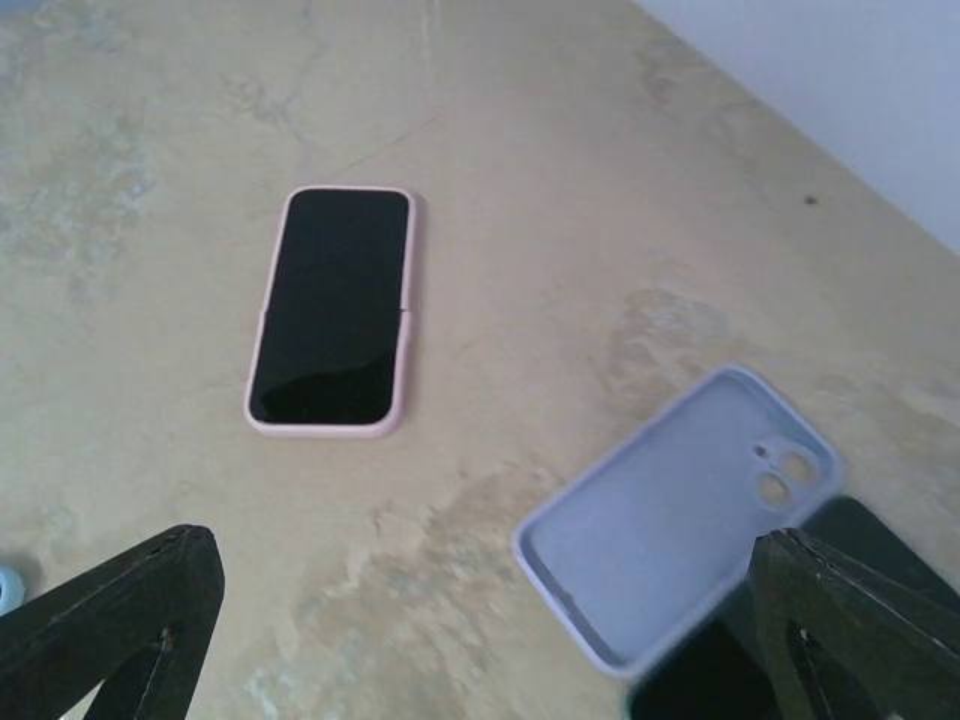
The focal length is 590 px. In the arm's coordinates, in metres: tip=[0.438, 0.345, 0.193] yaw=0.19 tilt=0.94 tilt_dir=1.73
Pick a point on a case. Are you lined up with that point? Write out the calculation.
Case: pixel (681, 510)
Spot straight below the gripper: (469, 626)
Error right in the image ≈ 0.097 m
Error up in the image ≈ 0.050 m
Image right, in the arm's axes = (cos(yaw), sin(yaw)) = (cos(0.19), sin(0.19)) = (0.982, 0.189)
Image up, in the arm's axes = (-sin(yaw), cos(yaw)) = (-0.189, 0.982)
Move = error right × image right + error up × image up = 0.097 × (0.982, 0.189) + 0.050 × (-0.189, 0.982) = (0.086, 0.067) m
Target = tip + move = (0.438, 0.345) + (0.086, 0.067) = (0.524, 0.412) m
Distance to move = √(0.086² + 0.067²) = 0.109 m
Lined up (within 0.02 m)? 0.109 ≥ 0.02, so no
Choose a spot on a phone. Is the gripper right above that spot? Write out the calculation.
Phone: pixel (864, 524)
Spot straight below the gripper: (469, 626)
Error right in the image ≈ 0.178 m
Error up in the image ≈ 0.042 m
Image right, in the arm's axes = (cos(yaw), sin(yaw)) = (cos(0.19), sin(0.19)) = (0.982, 0.189)
Image up, in the arm's axes = (-sin(yaw), cos(yaw)) = (-0.189, 0.982)
Move = error right × image right + error up × image up = 0.178 × (0.982, 0.189) + 0.042 × (-0.189, 0.982) = (0.167, 0.075) m
Target = tip + move = (0.438, 0.345) + (0.167, 0.075) = (0.605, 0.420) m
Distance to move = √(0.167² + 0.075²) = 0.183 m
Lined up (within 0.02 m)? 0.183 ≥ 0.02, so no
